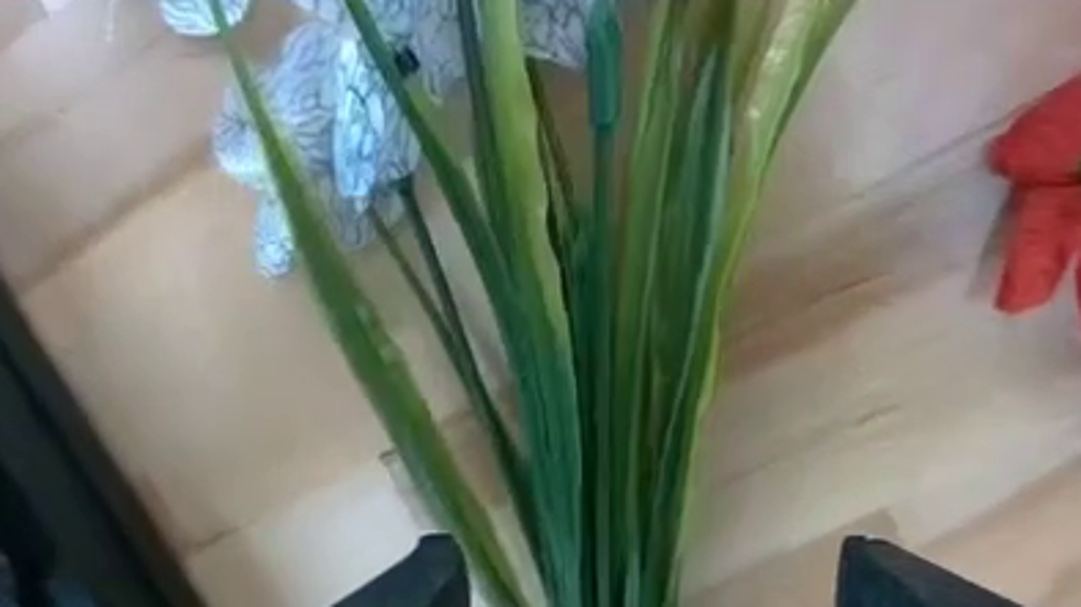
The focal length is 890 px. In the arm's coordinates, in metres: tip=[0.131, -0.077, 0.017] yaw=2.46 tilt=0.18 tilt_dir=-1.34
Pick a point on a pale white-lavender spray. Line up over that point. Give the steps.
Pale white-lavender spray: pixel (569, 410)
Where the gripper would land: (667, 512)
Error right in the image ≈ -0.015 m
Error up in the image ≈ 0.015 m
Image right, in the arm's axes = (cos(yaw), sin(yaw)) = (cos(2.46), sin(2.46)) = (-0.777, 0.630)
Image up, in the arm's axes = (-sin(yaw), cos(yaw)) = (-0.630, -0.777)
Move = error right × image right + error up × image up = -0.015 × (-0.777, 0.630) + 0.015 × (-0.630, -0.777) = (0.002, -0.021) m
Goal = tip + move = (0.131, -0.077) + (0.002, -0.021) = (0.133, -0.098) m
Distance to move = √(0.002² + (-0.021)²) = 0.021 m
Lined up before the move (within 0.02 m)? 0.021 ≥ 0.02, so no
